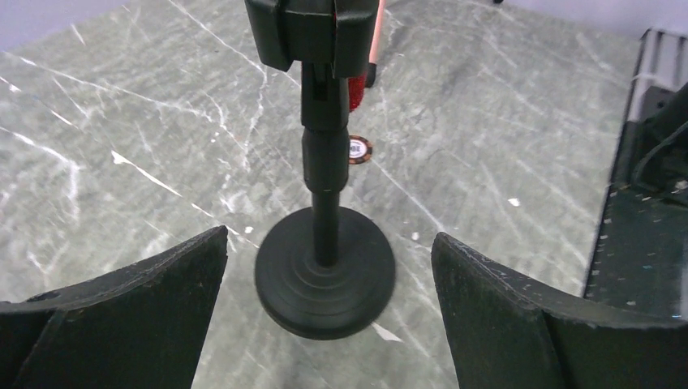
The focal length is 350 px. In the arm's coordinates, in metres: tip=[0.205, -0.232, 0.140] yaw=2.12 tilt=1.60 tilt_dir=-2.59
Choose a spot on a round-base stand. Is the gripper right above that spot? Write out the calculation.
Round-base stand: pixel (321, 300)
Spot straight below the gripper: (331, 333)
Error right in the picture ≈ -0.007 m
Error up in the picture ≈ 0.021 m
Picture right, in the arm's axes = (cos(yaw), sin(yaw)) = (cos(2.12), sin(2.12)) = (-0.522, 0.853)
Picture up, in the arm's axes = (-sin(yaw), cos(yaw)) = (-0.853, -0.522)
Move = error right × picture right + error up × picture up = -0.007 × (-0.522, 0.853) + 0.021 × (-0.853, -0.522) = (-0.014, -0.017) m
Goal = tip + move = (0.205, -0.232) + (-0.014, -0.017) = (0.191, -0.249) m
Distance to move = √((-0.014)² + (-0.017)²) = 0.022 m
Lined up (within 0.02 m)? 0.022 ≥ 0.02, so no
